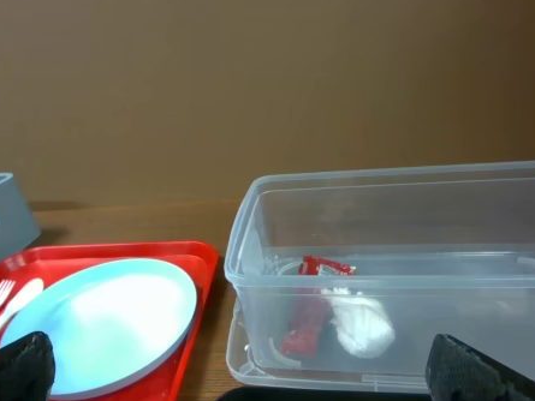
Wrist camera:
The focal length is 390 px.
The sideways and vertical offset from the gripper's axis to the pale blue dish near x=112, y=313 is 0.131 m left and 0.189 m down.
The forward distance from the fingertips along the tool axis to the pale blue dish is 0.241 m.
